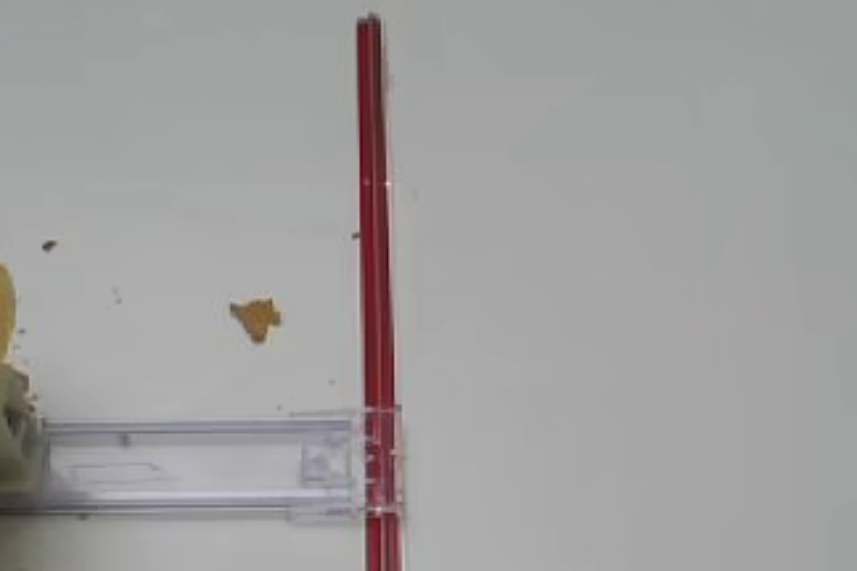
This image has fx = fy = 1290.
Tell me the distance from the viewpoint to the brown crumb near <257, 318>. 44.5 cm
